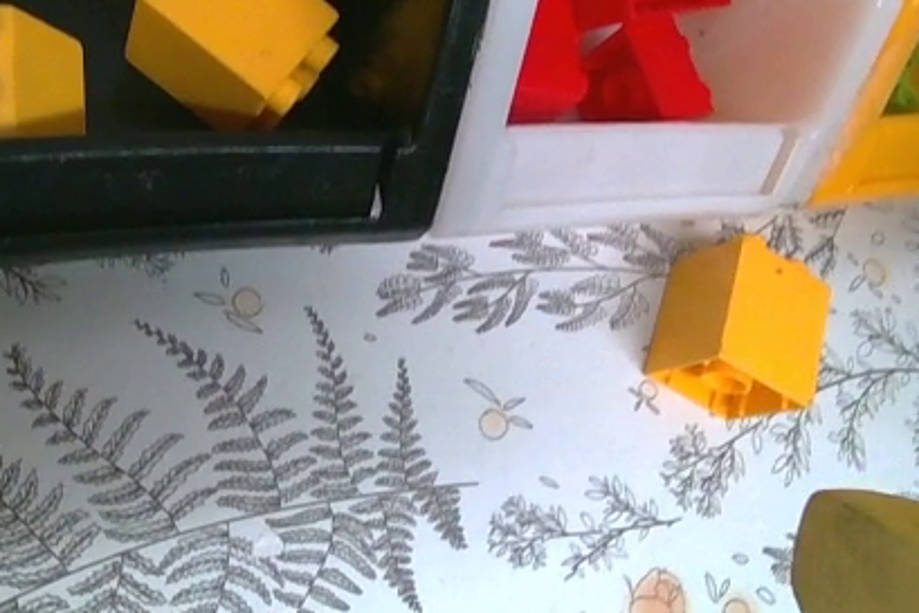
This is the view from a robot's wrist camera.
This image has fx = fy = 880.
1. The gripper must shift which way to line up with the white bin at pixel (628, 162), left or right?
right
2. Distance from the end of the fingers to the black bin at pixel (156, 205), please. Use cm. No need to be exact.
10 cm
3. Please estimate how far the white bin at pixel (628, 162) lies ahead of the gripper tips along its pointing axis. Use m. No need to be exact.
0.14 m
